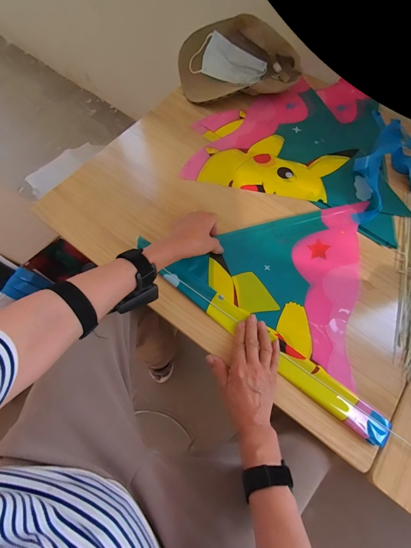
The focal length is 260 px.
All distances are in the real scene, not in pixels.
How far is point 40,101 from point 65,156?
1.558ft

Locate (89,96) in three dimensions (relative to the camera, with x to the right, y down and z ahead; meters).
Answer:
(-0.603, -0.920, 1.342)

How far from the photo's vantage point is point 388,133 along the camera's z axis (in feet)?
2.114

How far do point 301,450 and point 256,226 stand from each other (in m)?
0.403

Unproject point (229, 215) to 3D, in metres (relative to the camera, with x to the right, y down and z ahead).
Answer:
(0.050, -0.123, 0.547)

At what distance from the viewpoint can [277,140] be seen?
631 millimetres

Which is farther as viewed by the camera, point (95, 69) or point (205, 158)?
point (95, 69)

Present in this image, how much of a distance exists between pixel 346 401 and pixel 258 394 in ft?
0.504

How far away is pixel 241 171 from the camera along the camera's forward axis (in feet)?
1.953

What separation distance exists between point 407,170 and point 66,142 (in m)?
1.479

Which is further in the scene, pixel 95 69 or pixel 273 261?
pixel 95 69

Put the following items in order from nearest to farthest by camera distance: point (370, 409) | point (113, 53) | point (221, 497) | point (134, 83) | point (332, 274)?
point (221, 497) → point (370, 409) → point (332, 274) → point (113, 53) → point (134, 83)

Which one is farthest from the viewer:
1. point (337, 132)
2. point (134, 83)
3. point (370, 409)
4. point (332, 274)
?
point (134, 83)

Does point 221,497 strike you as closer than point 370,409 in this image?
Yes

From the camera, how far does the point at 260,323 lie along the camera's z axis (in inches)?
18.32

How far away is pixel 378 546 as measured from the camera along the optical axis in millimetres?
844

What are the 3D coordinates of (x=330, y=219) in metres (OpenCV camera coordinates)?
(0.264, -0.115, 0.546)

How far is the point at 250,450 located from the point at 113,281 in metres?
0.287

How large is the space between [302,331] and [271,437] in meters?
0.187

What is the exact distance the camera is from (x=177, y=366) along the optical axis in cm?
95.1

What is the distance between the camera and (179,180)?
1.891 feet

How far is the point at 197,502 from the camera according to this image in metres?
0.357

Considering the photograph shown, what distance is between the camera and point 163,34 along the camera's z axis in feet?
4.450
